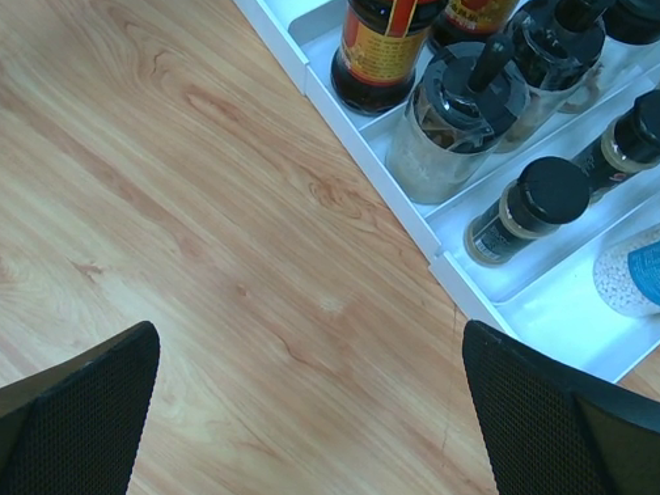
Estimate depth: point <625, 117>. Reply in plain English.
=> 33 centimetres or so.
what is distance of point <643, 282> to the camera
Reply in plain English.
=> 34 centimetres or so.
Compare the depth of point <84, 367> and point <177, 242>. Which is farther? Reply in plain English.
=> It would be point <177, 242>.
What distance separates point <275, 430> from the camera? Reply in plain English.
=> Roughly 34 centimetres from the viewpoint.
How far does point <453, 384> lie from the point of view of this shot? Reply in plain English.
=> 36 centimetres from the camera.
Looking at this photo, what's the depth of point <114, 280>? Reply in plain English.
=> 36 centimetres or so.
